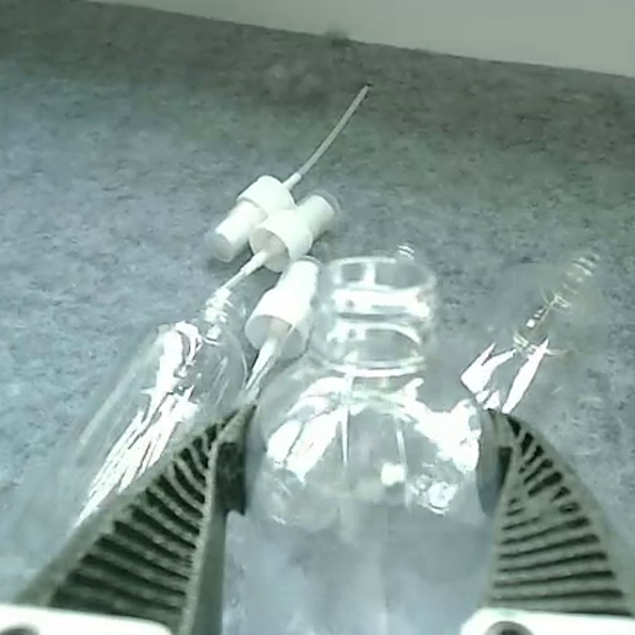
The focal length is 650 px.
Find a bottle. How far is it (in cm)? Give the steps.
Location: (366, 523)
Opposite edges: (247, 448), (477, 451)
Size in the image = √((477 − 247)² + (451 − 448)²) = 230 px
True size ≈ 4.0 cm
Distance = focal length × true size ÷ size in the image = 650 × 4.0 ÷ 230 = 11.3 cm
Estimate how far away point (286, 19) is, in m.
0.471
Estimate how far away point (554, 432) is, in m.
0.221
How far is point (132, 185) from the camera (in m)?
0.340
